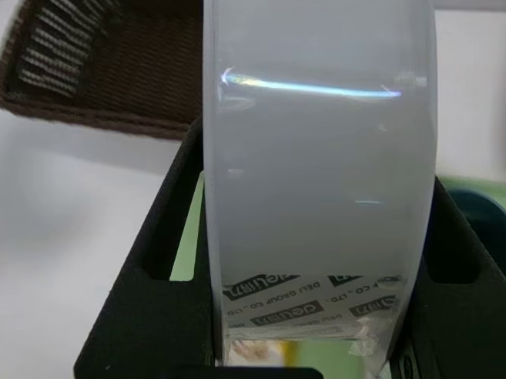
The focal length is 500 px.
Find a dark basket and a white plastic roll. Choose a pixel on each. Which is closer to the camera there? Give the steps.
Dark basket: at (101, 56), depth ≈ 58.7 cm
White plastic roll: at (320, 15), depth ≈ 7.2 cm
Comparison: 7.2 < 58.7
Closer: white plastic roll
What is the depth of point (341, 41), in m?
0.070
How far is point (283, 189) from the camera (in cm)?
7.0
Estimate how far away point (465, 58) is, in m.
0.448
